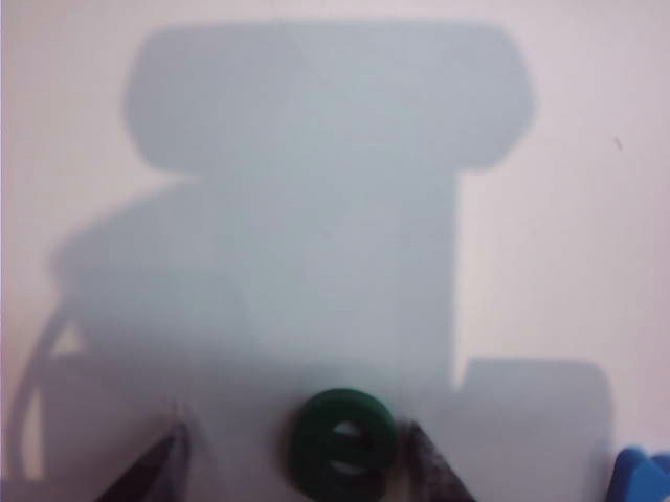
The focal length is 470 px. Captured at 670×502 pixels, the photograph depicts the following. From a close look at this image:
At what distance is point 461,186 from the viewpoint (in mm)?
91

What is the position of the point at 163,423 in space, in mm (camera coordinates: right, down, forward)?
(-36, 35, 97)

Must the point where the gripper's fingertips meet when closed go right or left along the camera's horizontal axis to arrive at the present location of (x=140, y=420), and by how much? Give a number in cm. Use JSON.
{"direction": "left", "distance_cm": 3.2}

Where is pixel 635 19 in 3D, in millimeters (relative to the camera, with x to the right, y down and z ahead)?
(54, -42, 87)

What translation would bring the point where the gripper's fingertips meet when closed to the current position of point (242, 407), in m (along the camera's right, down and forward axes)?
(-0.011, -0.005, 0.000)

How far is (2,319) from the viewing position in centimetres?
9.6

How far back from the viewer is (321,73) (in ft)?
0.294

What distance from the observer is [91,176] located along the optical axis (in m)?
0.093

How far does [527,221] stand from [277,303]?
51 mm

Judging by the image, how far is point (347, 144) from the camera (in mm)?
91

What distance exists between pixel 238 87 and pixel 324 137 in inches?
0.74

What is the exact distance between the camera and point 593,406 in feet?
0.307

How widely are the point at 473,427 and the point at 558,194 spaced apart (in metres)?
0.048

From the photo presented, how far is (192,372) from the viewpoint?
0.314 feet

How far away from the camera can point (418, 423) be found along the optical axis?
9.5cm

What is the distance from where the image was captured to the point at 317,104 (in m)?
0.090

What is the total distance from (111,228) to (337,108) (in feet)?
0.164

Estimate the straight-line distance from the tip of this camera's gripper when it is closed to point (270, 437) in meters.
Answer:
0.005

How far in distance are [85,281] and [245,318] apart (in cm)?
3.3

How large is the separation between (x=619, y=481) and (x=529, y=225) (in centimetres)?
5.3

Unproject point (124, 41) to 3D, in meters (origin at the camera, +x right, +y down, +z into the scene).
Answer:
(-0.041, -0.039, 0.090)
